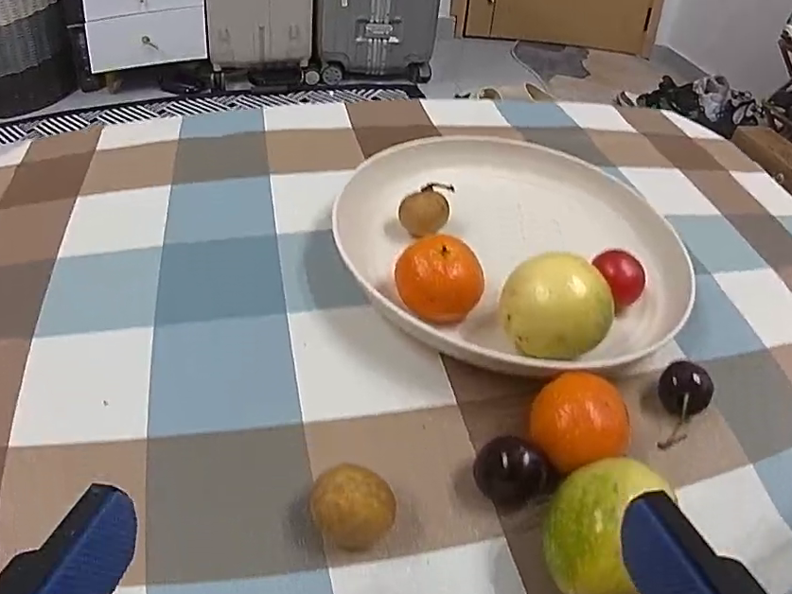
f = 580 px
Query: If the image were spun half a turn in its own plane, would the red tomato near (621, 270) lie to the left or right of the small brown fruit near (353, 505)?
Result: Left.
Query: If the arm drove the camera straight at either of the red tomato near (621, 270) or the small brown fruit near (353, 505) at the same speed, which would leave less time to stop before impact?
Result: The small brown fruit.
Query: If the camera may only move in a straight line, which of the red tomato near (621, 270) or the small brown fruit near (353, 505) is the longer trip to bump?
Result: The red tomato.
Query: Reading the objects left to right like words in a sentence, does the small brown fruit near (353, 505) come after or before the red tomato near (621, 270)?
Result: Before.
